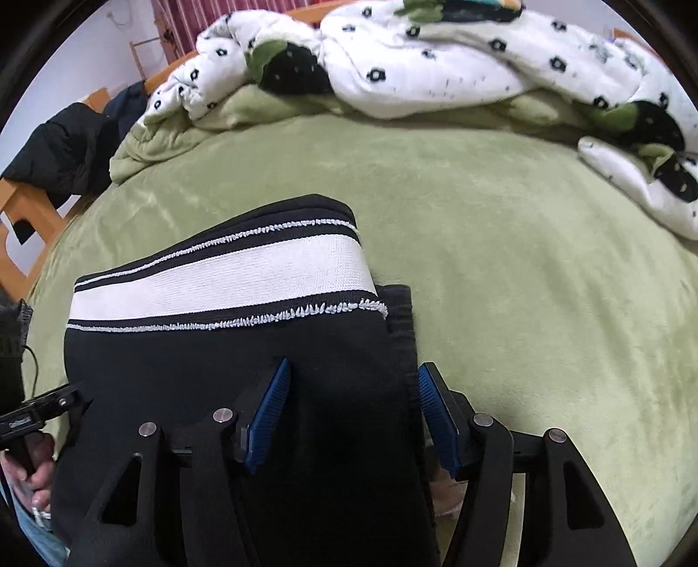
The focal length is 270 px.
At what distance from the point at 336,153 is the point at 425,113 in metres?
0.148

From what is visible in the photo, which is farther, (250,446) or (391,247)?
(391,247)

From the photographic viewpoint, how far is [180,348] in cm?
12.7

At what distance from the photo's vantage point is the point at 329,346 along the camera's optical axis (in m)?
0.113

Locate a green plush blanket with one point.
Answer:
(502, 271)

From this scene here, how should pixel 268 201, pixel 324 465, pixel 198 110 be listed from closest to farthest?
pixel 324 465
pixel 268 201
pixel 198 110

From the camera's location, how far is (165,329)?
0.431 ft

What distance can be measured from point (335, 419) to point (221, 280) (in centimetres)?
9.1

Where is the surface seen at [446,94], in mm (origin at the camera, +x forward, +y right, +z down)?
(265, 121, -266)

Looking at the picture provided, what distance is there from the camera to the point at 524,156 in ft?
0.829

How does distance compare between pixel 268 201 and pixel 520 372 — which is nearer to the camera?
pixel 520 372

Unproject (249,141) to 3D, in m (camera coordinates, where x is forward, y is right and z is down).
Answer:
(0.374, -0.176, -0.261)

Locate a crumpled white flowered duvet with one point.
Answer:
[436, 66]

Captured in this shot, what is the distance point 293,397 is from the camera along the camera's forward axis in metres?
0.106

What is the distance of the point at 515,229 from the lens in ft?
0.621

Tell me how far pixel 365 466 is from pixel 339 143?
34.4 centimetres

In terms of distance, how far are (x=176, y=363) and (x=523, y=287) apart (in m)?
0.225

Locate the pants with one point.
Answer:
(271, 358)

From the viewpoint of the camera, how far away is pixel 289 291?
0.123 metres

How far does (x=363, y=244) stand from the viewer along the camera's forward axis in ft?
0.666
